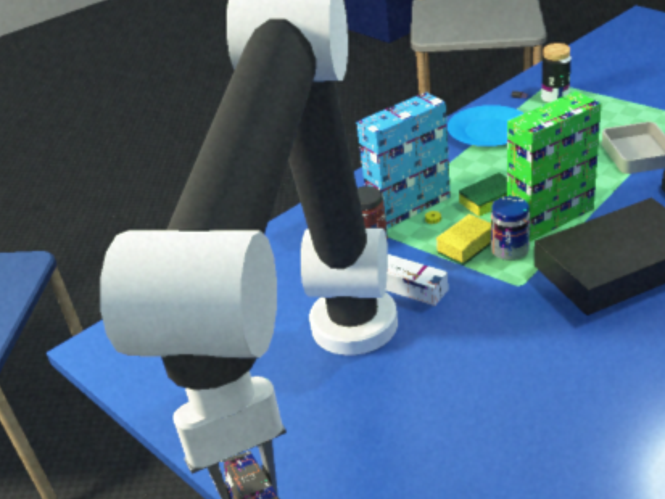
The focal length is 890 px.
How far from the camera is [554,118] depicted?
4.722 feet

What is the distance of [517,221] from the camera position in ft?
4.741

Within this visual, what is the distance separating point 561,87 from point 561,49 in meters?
0.080

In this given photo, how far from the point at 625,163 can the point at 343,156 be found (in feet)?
2.464

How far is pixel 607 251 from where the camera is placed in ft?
4.579

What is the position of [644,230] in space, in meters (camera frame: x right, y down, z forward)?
(0.514, -0.032, 1.428)

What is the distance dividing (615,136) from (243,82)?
3.592 ft

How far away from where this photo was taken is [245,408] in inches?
31.31

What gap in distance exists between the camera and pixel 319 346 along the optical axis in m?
1.383

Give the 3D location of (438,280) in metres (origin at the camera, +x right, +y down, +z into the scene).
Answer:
(0.170, 0.050, 1.416)

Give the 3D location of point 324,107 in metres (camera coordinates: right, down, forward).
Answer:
(-0.008, -0.167, 1.064)

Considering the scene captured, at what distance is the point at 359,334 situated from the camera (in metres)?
1.343

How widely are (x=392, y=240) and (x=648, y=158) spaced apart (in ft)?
1.708

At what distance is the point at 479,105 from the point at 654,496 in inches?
42.87

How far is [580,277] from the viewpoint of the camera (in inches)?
53.25

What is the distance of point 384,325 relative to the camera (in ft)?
4.432

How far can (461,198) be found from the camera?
164.1cm
